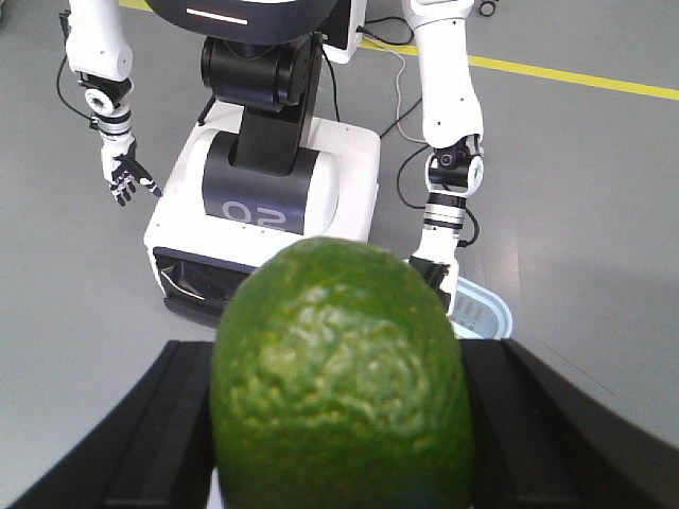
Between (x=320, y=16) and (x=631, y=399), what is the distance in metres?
1.150

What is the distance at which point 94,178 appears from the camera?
1.526 meters

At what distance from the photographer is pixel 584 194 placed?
161.7 centimetres

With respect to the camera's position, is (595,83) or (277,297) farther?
(595,83)

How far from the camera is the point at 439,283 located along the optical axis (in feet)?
2.904

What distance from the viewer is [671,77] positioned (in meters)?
1.950

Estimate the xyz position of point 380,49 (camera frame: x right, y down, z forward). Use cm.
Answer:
(15.4, -70.7, 194.0)

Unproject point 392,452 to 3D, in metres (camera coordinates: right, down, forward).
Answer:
(0.009, 0.034, 0.086)

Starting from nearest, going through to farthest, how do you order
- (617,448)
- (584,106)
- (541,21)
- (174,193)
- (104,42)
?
(617,448)
(104,42)
(174,193)
(584,106)
(541,21)

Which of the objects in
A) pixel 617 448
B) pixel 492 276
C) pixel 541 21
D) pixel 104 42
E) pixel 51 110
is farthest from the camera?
pixel 541 21

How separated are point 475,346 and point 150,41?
6.675ft

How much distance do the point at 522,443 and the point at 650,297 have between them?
157.4 cm

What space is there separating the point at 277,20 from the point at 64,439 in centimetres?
99.6

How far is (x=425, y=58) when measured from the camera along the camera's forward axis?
2.453 ft

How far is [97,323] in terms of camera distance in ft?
4.205

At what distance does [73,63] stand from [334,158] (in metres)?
0.486

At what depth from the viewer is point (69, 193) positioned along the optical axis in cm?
149.2

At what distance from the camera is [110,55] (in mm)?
840

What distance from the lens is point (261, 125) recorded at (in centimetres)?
104.5

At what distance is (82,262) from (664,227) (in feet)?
5.385

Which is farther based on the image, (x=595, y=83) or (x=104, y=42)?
(x=595, y=83)

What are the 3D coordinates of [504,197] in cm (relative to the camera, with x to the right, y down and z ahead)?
(50.3, -13.0, 159.4)

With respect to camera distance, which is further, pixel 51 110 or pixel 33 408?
pixel 51 110
